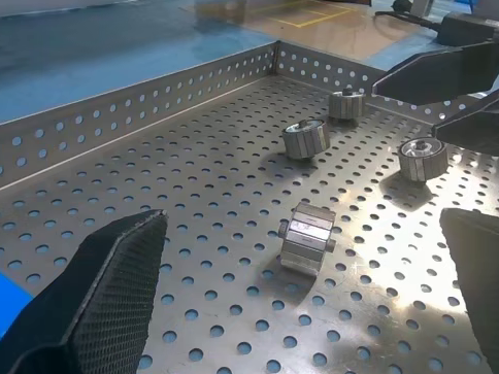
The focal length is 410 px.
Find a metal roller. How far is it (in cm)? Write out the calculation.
Pixel: (306, 138)
Opposite edges: (285, 142), (328, 134)
Apparent span = sqrt((328 - 285)^2 + (142 - 134)^2) = 44 px
True span: about 3.5 cm
Distance from the camera = focal length * true span / apparent span = 410 * 3.5 / 44 = 32.6 cm
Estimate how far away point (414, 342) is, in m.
0.195
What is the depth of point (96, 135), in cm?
30.7
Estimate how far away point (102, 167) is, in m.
0.293
